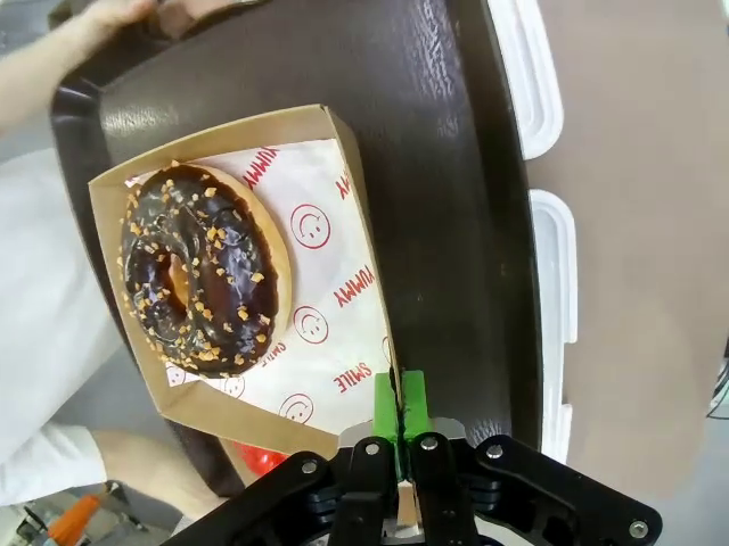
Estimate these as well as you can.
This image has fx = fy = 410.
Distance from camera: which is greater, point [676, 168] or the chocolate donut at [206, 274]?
Point [676, 168]

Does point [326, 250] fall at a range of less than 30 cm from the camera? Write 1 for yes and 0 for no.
1

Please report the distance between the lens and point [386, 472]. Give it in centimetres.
9.5 cm

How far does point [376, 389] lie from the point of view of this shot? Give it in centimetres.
13.9 cm

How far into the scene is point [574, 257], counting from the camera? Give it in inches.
15.4 in

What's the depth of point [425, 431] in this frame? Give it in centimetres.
11.4 cm

